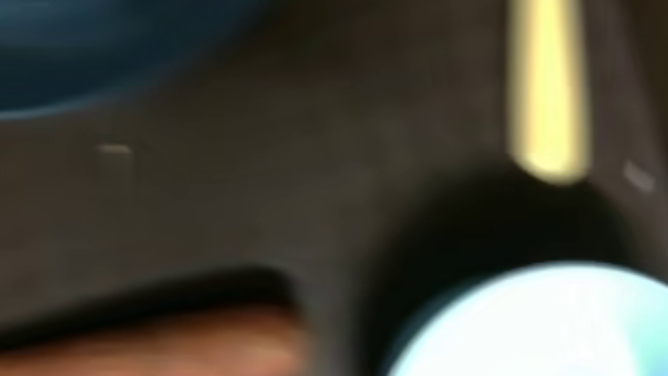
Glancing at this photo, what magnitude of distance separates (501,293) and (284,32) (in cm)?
12.0

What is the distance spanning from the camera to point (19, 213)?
231 mm

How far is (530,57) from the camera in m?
0.250

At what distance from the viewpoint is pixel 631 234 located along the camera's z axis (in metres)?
0.264

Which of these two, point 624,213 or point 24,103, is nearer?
point 24,103

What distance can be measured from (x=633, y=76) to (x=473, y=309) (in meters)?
0.101

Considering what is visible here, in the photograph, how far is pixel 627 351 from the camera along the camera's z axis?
0.256 metres

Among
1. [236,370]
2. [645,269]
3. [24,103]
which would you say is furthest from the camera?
[645,269]

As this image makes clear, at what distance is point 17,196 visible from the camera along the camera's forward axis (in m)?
0.231

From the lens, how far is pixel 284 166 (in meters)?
0.246

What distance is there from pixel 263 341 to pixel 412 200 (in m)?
0.075

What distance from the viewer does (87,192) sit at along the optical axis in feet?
0.771

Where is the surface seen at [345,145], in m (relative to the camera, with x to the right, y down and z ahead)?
(0.003, -0.015, 0.249)

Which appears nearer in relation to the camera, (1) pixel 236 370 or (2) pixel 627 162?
(1) pixel 236 370

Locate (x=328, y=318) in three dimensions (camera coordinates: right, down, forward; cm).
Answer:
(-0.3, 4.7, 25.0)

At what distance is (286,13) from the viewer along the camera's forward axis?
24.4 centimetres

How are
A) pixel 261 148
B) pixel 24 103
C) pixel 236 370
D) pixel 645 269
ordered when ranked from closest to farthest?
1. pixel 24 103
2. pixel 236 370
3. pixel 261 148
4. pixel 645 269

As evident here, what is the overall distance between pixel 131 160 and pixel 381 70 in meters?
0.095

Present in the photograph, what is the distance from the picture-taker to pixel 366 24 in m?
0.249

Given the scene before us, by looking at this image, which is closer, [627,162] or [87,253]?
[87,253]

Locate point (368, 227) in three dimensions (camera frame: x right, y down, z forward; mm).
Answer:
(11, 14, 251)

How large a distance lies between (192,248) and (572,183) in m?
0.139

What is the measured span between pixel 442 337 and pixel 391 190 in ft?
0.180
